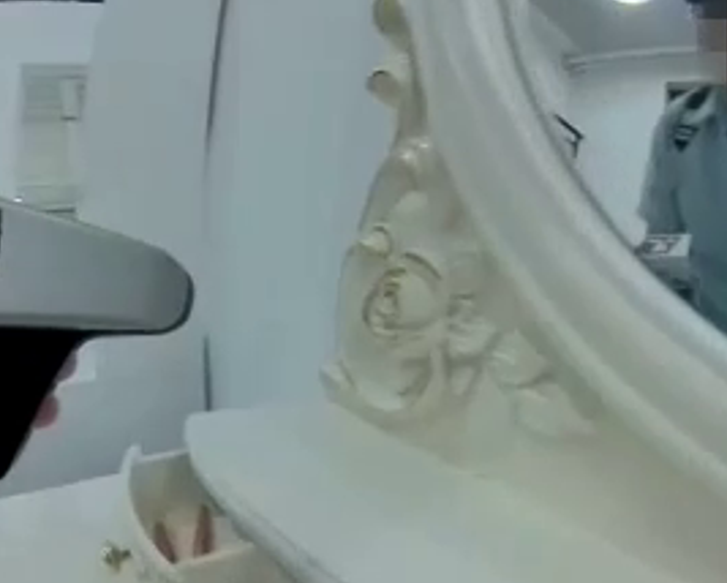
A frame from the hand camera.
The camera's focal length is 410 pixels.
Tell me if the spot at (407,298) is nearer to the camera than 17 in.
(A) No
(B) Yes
B
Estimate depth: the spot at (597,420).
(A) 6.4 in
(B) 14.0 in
A
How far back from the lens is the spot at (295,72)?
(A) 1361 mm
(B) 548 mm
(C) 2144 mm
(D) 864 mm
B
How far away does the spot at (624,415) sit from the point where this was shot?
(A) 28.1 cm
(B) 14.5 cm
B
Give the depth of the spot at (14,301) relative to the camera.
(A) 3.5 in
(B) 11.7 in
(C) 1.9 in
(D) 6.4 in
A
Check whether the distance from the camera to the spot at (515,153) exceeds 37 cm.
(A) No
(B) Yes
A
